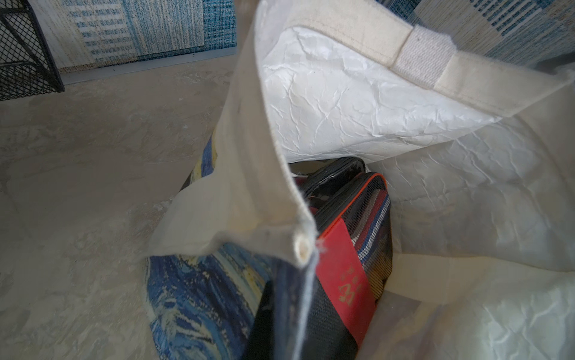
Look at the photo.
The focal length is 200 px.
Comparing the spot at x=42, y=291 and the spot at x=489, y=11, the more distant object is the spot at x=489, y=11.
The camera is separated from the spot at x=162, y=137 by 32 cm.
The range from the camera to the spot at x=489, y=27 is 48 cm.
The depth of the spot at x=363, y=24 is 12 cm.
